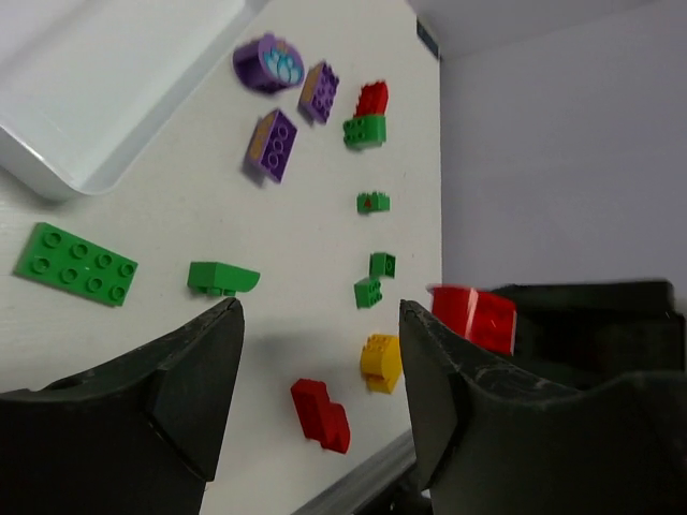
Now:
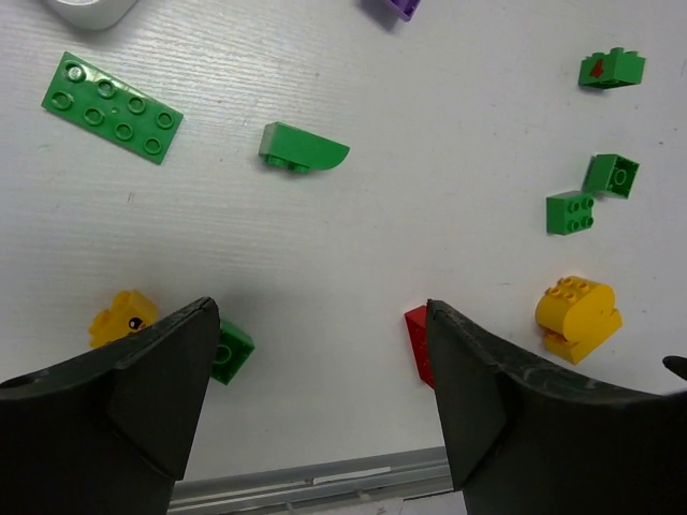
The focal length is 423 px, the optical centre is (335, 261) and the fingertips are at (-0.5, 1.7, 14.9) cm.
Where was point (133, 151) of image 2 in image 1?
[99, 300]
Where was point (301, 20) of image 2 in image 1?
[207, 184]
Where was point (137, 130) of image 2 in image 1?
[106, 281]
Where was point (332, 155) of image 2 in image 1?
[249, 280]
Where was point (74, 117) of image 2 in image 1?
[50, 278]
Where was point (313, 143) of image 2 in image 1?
[239, 274]
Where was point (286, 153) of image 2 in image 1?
[223, 284]
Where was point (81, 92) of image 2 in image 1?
[57, 256]
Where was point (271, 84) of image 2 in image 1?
[192, 231]
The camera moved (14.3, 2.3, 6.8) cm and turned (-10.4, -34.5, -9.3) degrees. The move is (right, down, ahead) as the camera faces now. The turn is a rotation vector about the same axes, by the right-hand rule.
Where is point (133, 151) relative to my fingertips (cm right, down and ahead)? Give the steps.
Same point in image 1: (99, 300)
Lens distortion: small
Corrected for the turn = (99, 300) rotated by (10.4, 34.5, 9.3) degrees = (377, 207)
Parallax in x = 377 − 133 = 244 px
Pixels from centre = 377 − 335 = 42 px
Depth = (focal length × move right − pixels from centre × move ahead) ÷ parallax = (423 × 14.3 − 42 × 6.8) ÷ 244 = (6048.9 − 285.6) ÷ 244 = 5763.3 ÷ 244 = 23.6 cm
Right of the camera = (x − centre x) × depth ÷ focal length = (133 − 335) × 23.6 ÷ 423 = -11.3 cm
Down from the camera = (y − centre y) × depth ÷ focal length = (151 − 261) × 23.6 ÷ 423 = -6.1 cm
Offset = (right, down, depth) − fingertips = (-11.3, -6.1, 23.6) − (-0.5, 1.7, 14.9) = (-10.8, -7.8, 8.7) cm
Is that point where the fingertips would close? no
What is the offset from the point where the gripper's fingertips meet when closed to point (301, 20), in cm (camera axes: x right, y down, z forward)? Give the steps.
Same point in image 1: (207, 184)
Lens distortion: small
Corrected for the turn = (207, 184) rotated by (10.4, 34.5, 9.3) degrees = (492, 98)
Parallax in x = 492 − 301 = 191 px
Pixels from centre = 492 − 335 = 157 px
Depth = (focal length × move right − pixels from centre × move ahead) ÷ parallax = (423 × 14.3 − 157 × 6.8) ÷ 191 = (6048.9 − 1067.6) ÷ 191 = 4981.3 ÷ 191 = 26.1 cm
Right of the camera = (x − centre x) × depth ÷ focal length = (301 − 335) × 26.1 ÷ 423 = -2.1 cm
Down from the camera = (y − centre y) × depth ÷ focal length = (20 − 261) × 26.1 ÷ 423 = -14.9 cm
Offset = (right, down, depth) − fingertips = (-2.1, -14.9, 26.1) − (-0.5, 1.7, 14.9) = (-1.6, -16.6, 11.2) cm
Is that point where the fingertips would close? no
